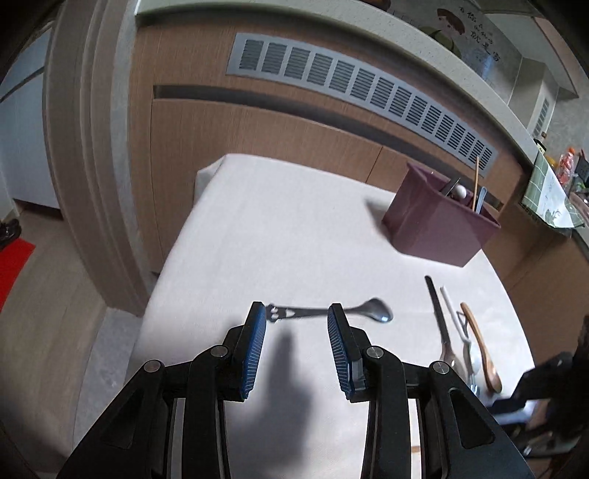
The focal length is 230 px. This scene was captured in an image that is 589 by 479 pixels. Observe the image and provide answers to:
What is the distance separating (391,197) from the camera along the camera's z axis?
0.42m

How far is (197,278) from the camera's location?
7.21 inches

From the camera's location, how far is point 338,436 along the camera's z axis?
11.8cm

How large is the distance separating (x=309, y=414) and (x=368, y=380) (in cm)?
9.1

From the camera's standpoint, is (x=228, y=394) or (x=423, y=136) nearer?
(x=228, y=394)

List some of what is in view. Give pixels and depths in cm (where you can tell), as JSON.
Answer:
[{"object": "metal spoon", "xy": [375, 310], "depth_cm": 21.1}, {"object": "wooden spoon", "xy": [480, 346]}, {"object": "grey vent grille", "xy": [368, 88], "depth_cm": 29.6}, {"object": "black-handled spoon", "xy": [440, 324], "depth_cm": 21.6}, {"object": "purple holder", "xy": [438, 224], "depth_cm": 25.5}, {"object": "chopstick", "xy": [476, 180]}]

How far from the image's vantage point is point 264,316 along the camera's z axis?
0.11 m

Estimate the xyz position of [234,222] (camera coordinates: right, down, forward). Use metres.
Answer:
(-0.068, -0.029, 0.246)

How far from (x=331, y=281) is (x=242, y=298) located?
9.1 centimetres

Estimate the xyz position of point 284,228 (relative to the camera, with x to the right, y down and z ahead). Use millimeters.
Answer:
(-13, -24, 262)

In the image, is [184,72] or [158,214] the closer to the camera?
[184,72]

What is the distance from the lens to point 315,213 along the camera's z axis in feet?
0.98

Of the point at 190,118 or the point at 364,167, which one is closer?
the point at 190,118

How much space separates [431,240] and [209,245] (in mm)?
282

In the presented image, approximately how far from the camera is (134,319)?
59.4cm

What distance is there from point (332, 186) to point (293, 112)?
149mm

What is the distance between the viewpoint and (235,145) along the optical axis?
0.37 m

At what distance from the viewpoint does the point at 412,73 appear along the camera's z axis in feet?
0.87
